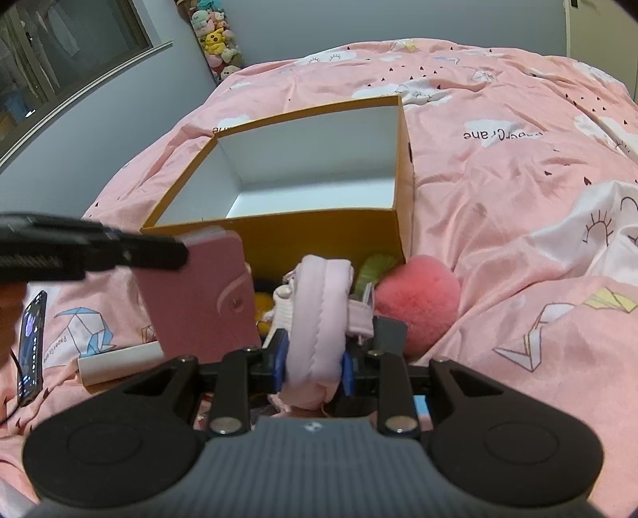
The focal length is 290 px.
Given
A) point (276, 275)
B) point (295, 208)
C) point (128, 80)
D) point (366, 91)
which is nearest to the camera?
point (276, 275)

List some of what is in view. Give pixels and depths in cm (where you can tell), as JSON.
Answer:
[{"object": "grey wall", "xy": [99, 159], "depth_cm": 121.9}, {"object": "pink bedspread", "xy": [498, 191], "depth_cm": 28.8}, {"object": "phone", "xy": [30, 342]}, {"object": "dark window", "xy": [60, 52]}]

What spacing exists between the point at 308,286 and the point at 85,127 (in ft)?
5.605

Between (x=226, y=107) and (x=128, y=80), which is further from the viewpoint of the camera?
(x=128, y=80)

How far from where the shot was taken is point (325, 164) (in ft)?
1.432

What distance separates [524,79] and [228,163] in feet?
2.811

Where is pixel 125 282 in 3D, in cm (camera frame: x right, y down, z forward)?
(-24.7, 1.9, 33.6)

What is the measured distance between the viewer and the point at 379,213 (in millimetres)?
210

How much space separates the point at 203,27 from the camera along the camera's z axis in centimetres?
150.7

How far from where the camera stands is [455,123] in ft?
1.556

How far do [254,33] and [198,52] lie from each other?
44.5 centimetres

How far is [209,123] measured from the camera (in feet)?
1.979

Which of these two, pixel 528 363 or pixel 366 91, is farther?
pixel 366 91

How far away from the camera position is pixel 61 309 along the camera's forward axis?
268 mm

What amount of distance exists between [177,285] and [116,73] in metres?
1.851

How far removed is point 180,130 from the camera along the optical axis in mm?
610

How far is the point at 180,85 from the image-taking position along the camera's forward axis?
5.348 feet

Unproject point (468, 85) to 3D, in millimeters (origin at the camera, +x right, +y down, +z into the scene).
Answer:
(383, -455, 566)
